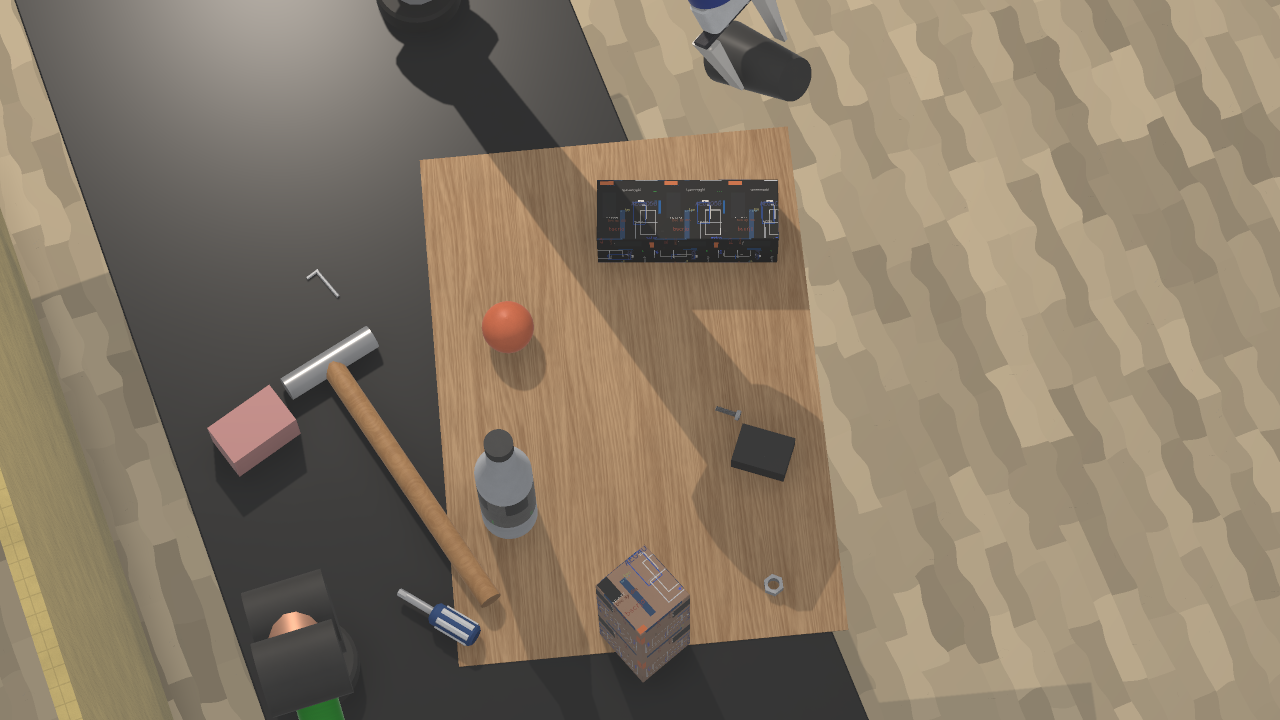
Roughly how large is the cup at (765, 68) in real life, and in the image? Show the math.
Physical span ~ 10.3 cm
Edges: (721, 43), (805, 91)
Span in pixels = sqrt((805 - 721)**2 + (91 - 43)**2) = 97 px
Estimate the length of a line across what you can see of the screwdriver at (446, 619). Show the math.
Physical span ~ 9.9 cm
Edges: (398, 591), (476, 637)
Span in pixels = sqrt((476 - 398)**2 + (637 - 591)**2) = 91 px
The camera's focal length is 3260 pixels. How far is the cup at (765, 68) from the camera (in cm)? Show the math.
Distance = focal length * physical span / span in pixels = 3260 * 10.3 / 97 = 346.2 cm
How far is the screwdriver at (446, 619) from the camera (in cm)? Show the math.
Distance = focal length * physical span / span in pixels = 3260 * 9.9 / 91 = 354.7 cm
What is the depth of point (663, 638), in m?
3.336
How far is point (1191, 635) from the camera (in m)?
4.161
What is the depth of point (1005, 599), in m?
4.180
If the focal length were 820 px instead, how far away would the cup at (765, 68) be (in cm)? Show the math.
Distance = focal length * physical span / span in pixels = 820 * 10.3 / 97 = 87.1 cm
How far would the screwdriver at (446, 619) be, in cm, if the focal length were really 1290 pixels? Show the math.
Distance = focal length * physical span / span in pixels = 1290 * 9.9 / 91 = 140.3 cm
